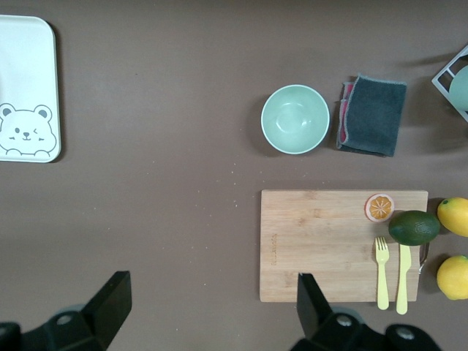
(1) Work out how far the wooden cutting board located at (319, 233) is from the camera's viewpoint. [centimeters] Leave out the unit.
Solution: 56.8
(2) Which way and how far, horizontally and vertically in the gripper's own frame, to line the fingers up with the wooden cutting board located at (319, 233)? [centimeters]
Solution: right: 18.2; down: 10.1
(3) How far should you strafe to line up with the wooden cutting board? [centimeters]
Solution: right: 18.2
